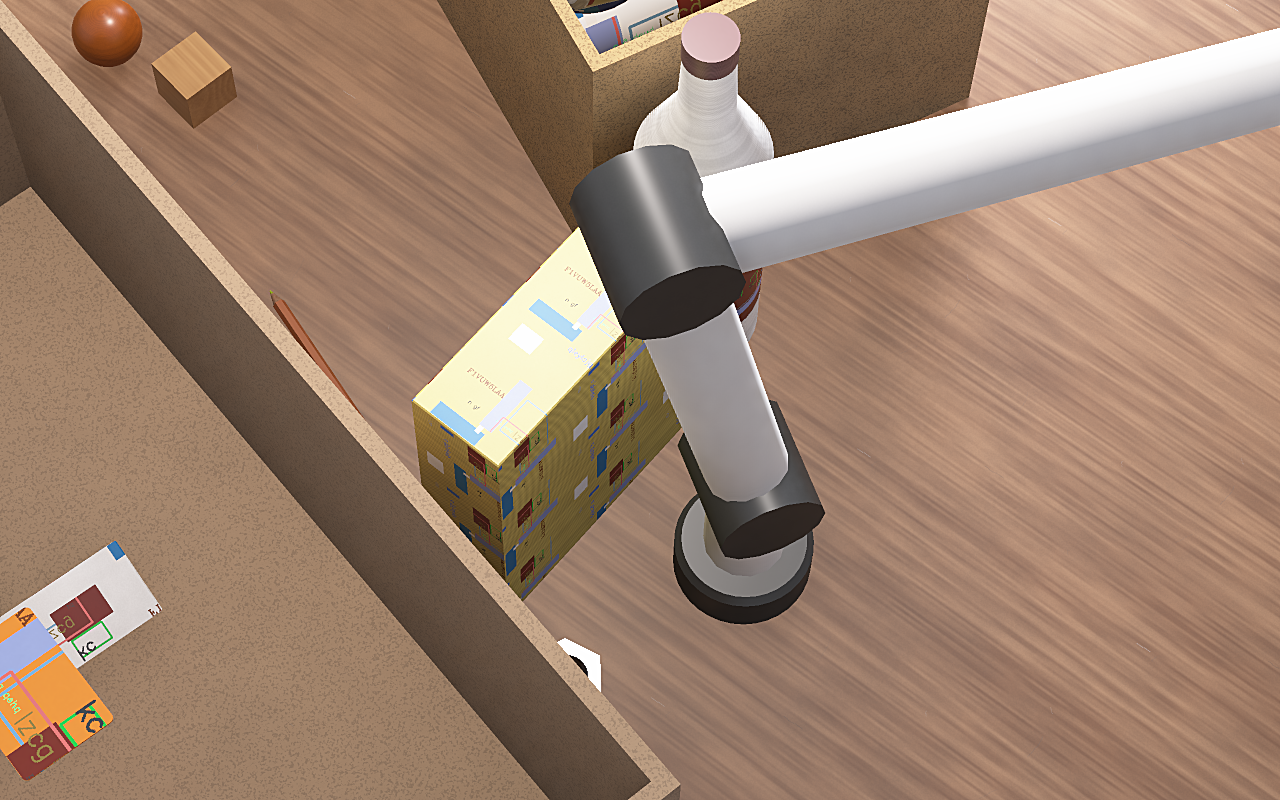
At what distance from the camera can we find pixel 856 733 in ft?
5.658

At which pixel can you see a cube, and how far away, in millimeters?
[194,80], 1863 millimeters

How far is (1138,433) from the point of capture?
1808 millimetres

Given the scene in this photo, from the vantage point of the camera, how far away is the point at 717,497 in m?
1.641

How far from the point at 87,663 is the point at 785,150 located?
1.660 ft

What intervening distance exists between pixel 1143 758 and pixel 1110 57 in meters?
0.457

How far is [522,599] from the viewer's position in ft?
5.749

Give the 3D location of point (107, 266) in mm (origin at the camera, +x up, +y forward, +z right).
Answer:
(78, 1818, -312)

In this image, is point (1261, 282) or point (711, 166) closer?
point (711, 166)

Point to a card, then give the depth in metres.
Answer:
(42, 698), 1.570 metres

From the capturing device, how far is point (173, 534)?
1768mm

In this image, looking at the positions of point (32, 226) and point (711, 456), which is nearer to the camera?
point (711, 456)

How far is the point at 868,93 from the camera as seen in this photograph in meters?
1.834

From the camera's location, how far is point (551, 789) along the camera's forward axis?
1681mm

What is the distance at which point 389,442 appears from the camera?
1.798m

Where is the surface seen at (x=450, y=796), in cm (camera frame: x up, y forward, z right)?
(-21.8, 170.2, -10.4)

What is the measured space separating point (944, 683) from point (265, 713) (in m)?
0.379

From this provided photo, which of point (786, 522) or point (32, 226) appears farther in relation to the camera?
point (32, 226)

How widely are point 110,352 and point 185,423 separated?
0.215 ft
